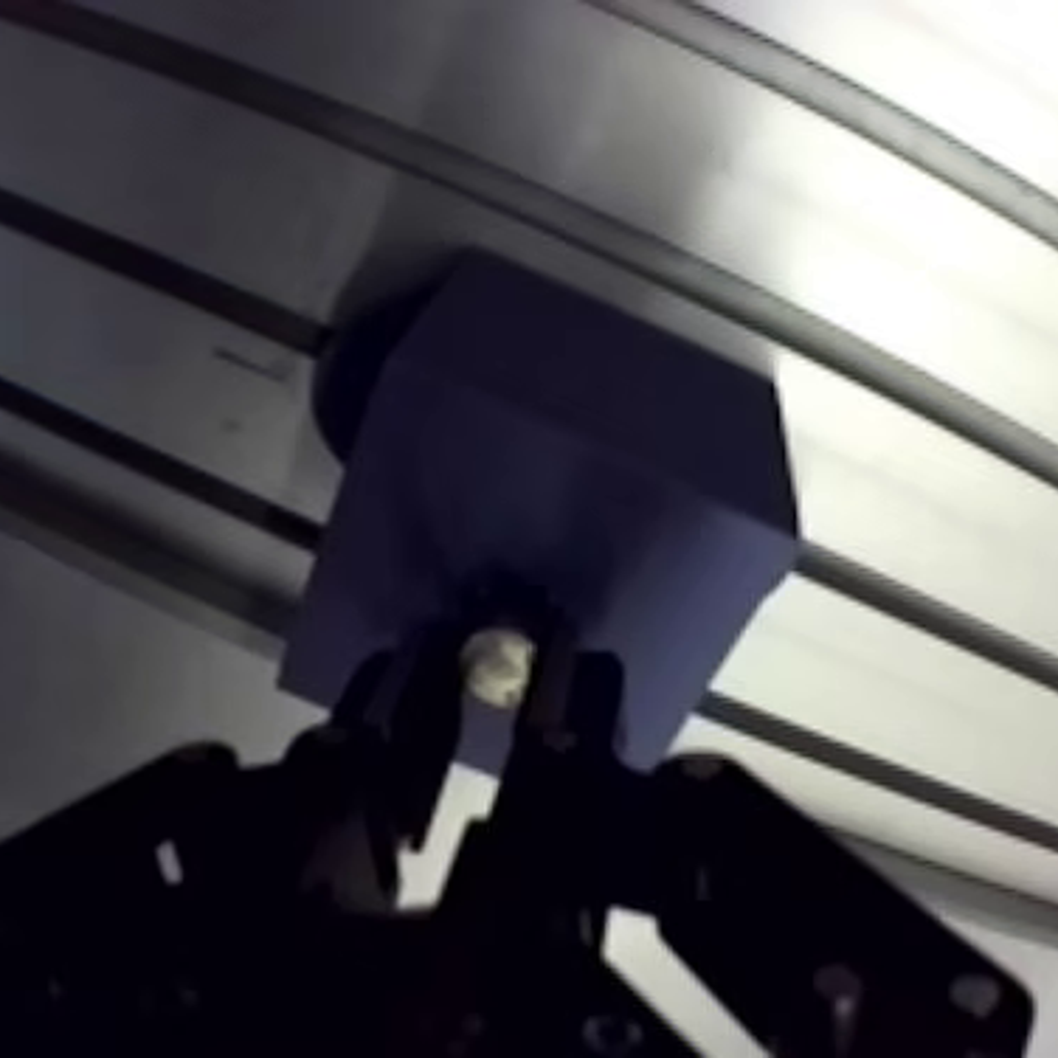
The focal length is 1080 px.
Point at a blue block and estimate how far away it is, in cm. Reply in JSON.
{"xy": [569, 465], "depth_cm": 17.5}
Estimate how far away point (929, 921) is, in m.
0.10
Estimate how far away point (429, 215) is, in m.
0.22
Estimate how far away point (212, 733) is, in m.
0.28
